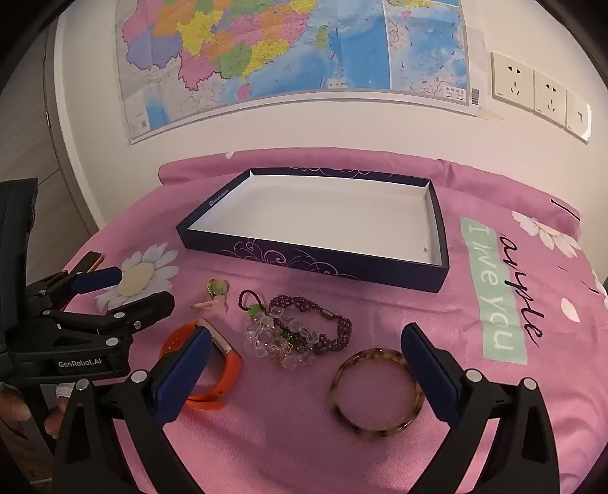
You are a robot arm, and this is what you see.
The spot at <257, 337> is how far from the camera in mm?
166

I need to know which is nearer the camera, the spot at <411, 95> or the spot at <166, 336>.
spot at <166, 336>

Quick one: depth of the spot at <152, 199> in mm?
435

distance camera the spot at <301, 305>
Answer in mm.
189

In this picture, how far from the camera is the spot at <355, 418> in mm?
118

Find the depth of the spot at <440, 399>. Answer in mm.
65

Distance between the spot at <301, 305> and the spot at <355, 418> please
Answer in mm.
99

